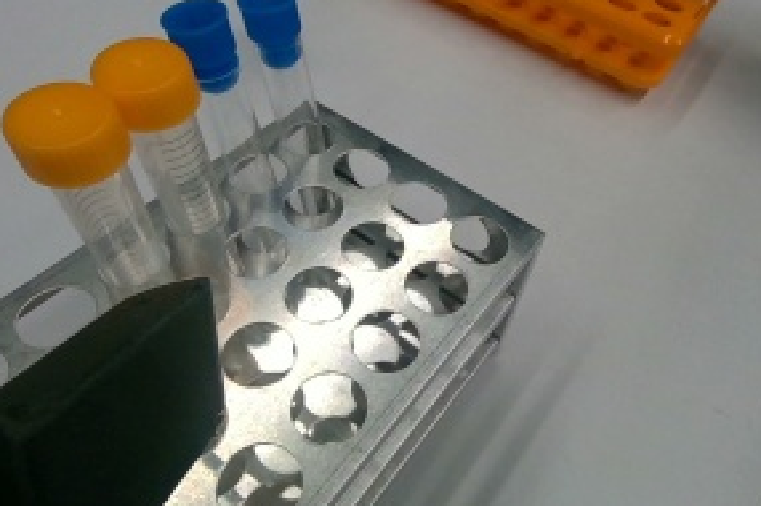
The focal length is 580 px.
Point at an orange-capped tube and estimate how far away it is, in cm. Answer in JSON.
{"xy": [139, 70], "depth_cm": 12.7}
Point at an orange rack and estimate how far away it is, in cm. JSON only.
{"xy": [605, 1], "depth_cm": 33.7}
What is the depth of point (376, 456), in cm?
15.7
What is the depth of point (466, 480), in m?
0.209
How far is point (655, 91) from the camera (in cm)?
37.2
